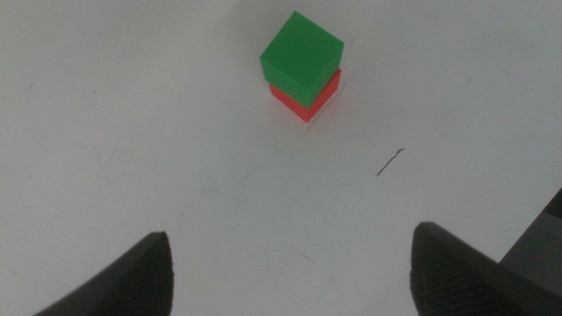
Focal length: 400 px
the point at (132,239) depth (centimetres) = 40.6
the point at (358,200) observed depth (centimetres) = 39.3
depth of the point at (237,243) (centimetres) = 39.5
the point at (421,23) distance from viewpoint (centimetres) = 42.1
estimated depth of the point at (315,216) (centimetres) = 39.4
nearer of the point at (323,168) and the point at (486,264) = point at (486,264)
